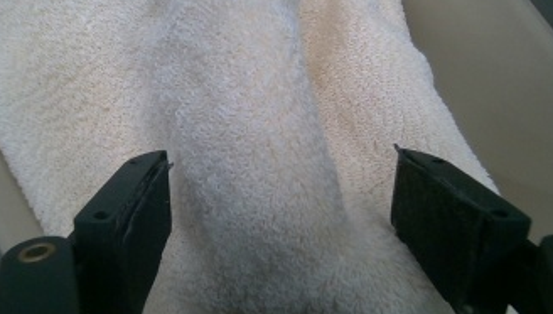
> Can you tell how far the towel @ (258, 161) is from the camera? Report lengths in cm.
8.6
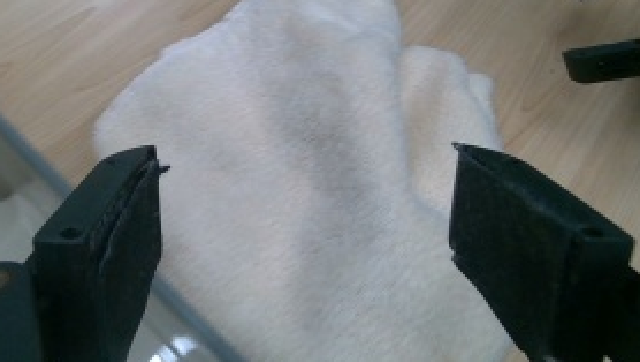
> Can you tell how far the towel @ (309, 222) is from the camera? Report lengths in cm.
27.8
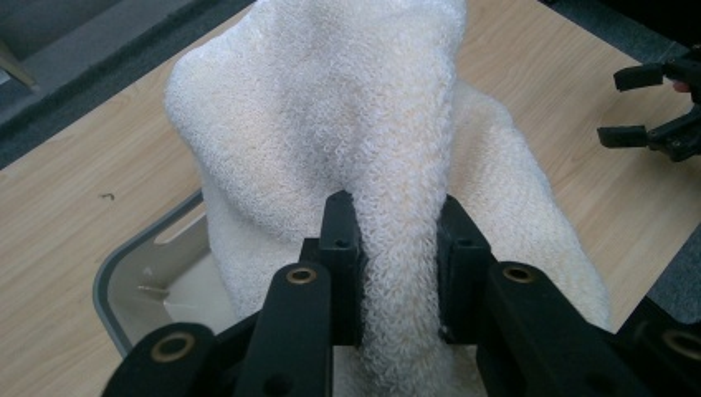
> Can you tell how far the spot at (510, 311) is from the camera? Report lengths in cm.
6.1
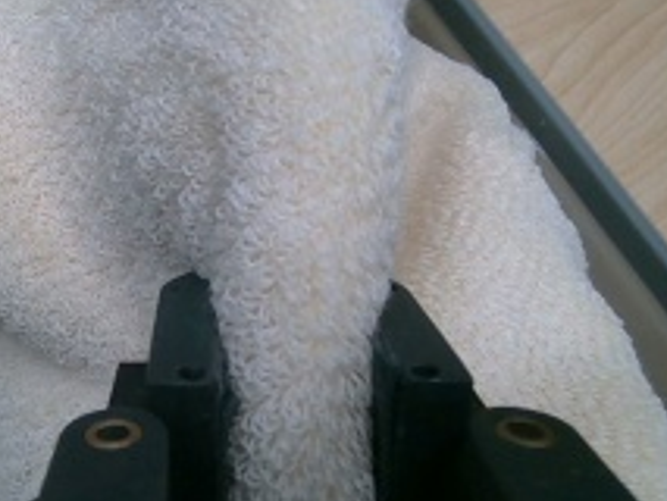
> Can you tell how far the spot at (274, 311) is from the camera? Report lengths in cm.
8.6
